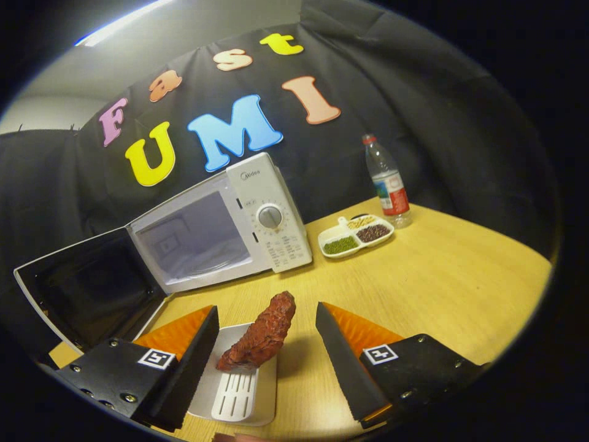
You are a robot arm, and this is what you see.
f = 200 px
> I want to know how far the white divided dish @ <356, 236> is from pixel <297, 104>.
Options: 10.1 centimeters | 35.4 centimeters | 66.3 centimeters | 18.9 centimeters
66.3 centimeters
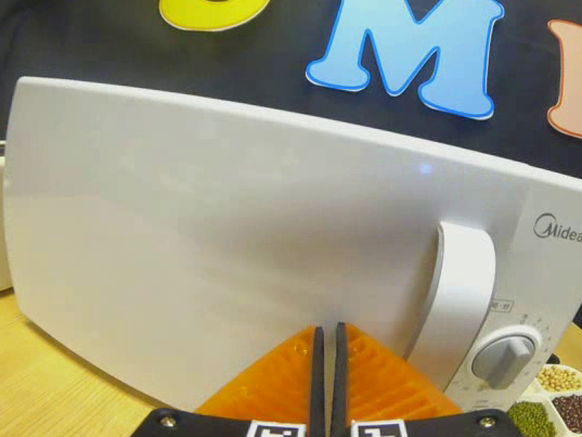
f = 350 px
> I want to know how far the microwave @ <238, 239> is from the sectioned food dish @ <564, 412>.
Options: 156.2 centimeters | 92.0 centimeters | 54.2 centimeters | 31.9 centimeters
31.9 centimeters
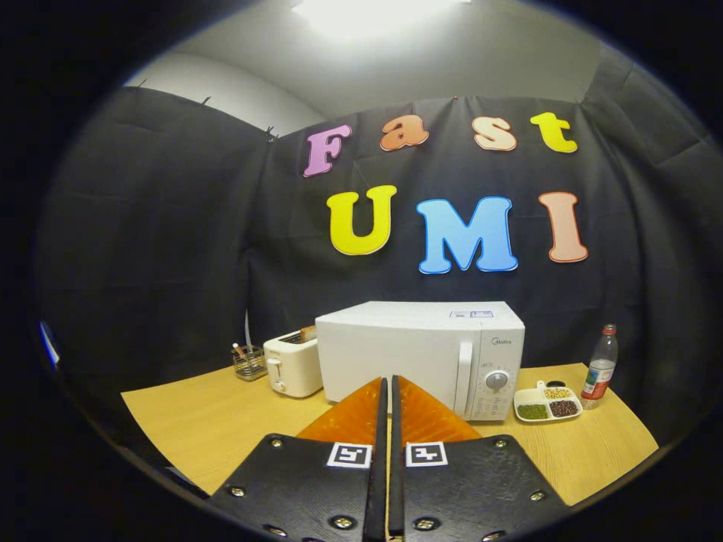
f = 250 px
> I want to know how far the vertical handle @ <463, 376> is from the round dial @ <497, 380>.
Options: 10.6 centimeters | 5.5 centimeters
5.5 centimeters
